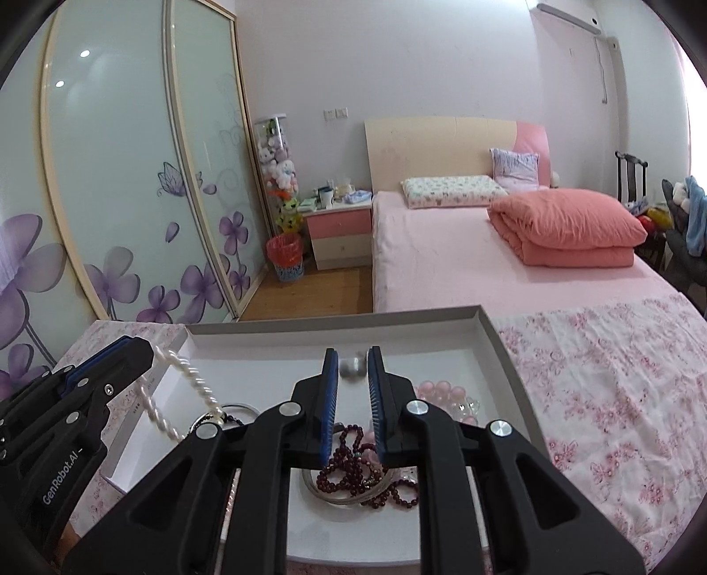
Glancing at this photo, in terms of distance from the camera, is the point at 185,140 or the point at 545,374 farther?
the point at 185,140

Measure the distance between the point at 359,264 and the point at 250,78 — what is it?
173.4 centimetres

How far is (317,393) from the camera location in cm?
8.9

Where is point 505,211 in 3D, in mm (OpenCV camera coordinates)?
(702, -349, 1087)

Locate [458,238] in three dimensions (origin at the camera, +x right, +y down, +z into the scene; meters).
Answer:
(0.475, -0.220, 1.159)

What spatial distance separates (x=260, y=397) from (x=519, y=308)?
77.9 centimetres

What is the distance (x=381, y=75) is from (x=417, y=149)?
0.642m

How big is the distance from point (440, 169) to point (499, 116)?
0.700 metres

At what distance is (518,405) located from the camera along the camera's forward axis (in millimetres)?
158

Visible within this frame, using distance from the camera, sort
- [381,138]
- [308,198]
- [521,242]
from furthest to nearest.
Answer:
[308,198], [381,138], [521,242]

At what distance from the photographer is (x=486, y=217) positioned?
1.344 metres

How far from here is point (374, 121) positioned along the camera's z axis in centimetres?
167.6

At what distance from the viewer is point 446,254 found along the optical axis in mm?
1054

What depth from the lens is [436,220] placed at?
136.0 cm

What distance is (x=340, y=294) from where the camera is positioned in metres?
1.694

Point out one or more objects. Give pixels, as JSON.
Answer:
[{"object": "pink crystal bracelet", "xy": [442, 391]}, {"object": "floral cloth", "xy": [619, 398]}, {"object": "dark red bead strand", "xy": [348, 460]}]

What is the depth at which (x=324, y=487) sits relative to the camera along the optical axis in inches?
5.63

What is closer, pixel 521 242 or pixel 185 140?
pixel 521 242
